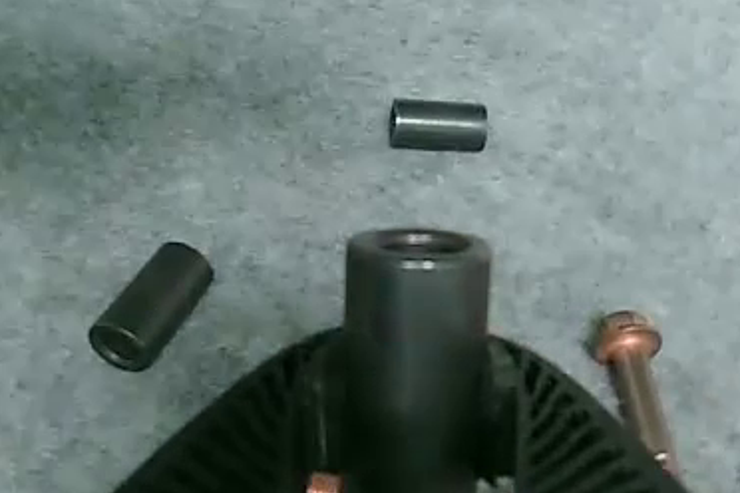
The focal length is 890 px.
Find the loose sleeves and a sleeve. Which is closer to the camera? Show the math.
Loose sleeves: pixel (436, 126), depth: about 31.8 cm
Sleeve: pixel (416, 281), depth: about 11.3 cm
Compare the depths: 11.3 < 31.8
Answer: sleeve
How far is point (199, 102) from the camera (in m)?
0.32
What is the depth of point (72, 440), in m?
0.21
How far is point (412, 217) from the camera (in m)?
0.29
